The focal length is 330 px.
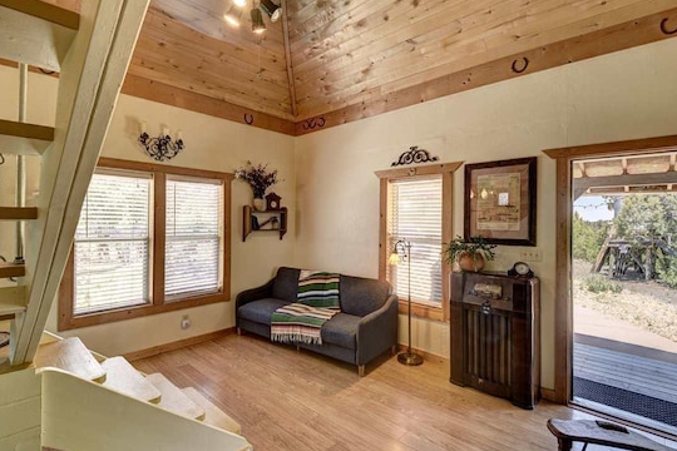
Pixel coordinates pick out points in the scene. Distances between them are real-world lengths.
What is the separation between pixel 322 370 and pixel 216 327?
164 centimetres

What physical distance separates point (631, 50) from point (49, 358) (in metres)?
4.44

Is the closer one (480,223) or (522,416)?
(522,416)

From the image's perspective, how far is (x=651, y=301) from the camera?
329 cm

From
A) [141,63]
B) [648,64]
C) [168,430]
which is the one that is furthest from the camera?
[141,63]

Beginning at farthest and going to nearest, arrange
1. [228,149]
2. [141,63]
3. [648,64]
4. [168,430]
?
[228,149] > [141,63] > [648,64] > [168,430]

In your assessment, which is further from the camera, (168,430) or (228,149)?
(228,149)

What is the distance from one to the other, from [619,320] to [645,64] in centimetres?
254

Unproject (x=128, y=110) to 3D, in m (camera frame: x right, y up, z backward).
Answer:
(-2.27, 1.24, -3.45)

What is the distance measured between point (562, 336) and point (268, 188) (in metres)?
3.80

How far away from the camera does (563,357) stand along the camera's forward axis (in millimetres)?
2928

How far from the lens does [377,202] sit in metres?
4.19

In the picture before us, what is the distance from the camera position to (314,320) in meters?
3.72

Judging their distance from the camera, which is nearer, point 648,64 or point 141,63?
point 648,64

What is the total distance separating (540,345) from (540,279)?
0.58 metres

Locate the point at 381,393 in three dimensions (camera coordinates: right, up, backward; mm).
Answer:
(387, -1533, -3035)

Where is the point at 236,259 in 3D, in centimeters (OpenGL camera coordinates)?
(-140, -47, -446)

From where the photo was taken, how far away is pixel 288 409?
2762mm

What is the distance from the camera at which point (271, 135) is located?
4797 mm

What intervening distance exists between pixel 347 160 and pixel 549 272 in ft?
8.67

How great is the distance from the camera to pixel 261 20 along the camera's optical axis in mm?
2736

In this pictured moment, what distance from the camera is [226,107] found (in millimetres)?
4252

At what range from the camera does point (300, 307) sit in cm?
418
